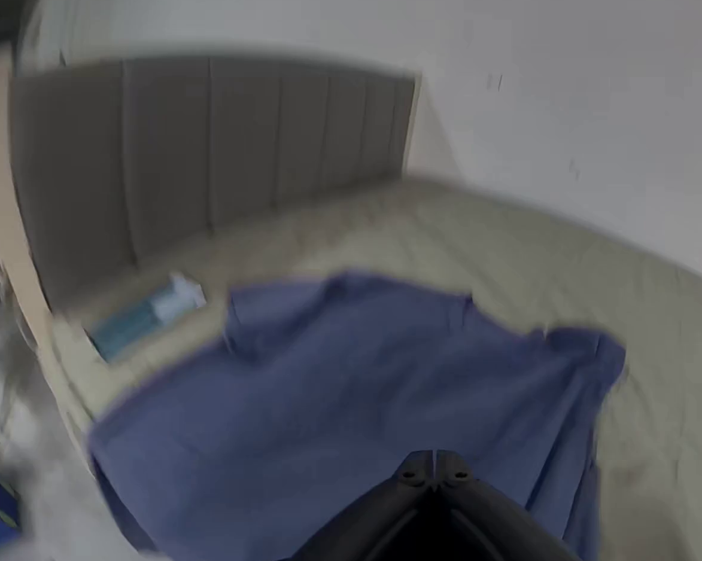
Operator: Is the point at (423, 136) nearer to the camera than the point at (429, 374), or the other way round?
Robot: the point at (429, 374)
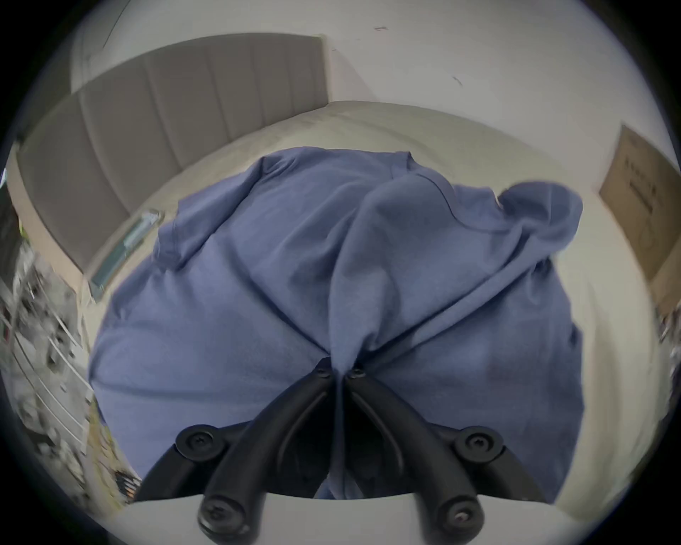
Operator: Is the point at (437, 222) nearer to the camera than the point at (390, 149), or the other way round?
Robot: the point at (437, 222)
